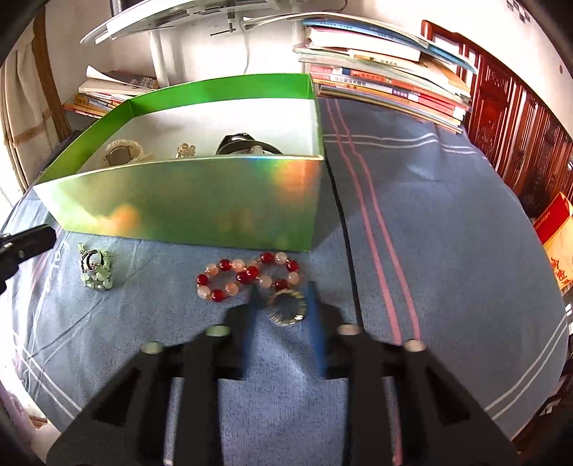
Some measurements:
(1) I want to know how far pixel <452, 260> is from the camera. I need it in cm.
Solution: 13.6 cm
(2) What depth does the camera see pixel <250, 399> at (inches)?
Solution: 3.6 in
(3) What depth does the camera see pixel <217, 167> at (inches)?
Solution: 3.8 in
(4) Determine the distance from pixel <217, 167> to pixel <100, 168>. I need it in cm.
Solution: 21.3 cm
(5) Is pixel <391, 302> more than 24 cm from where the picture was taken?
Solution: no
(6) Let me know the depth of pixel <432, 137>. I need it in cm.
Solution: 23.0 cm
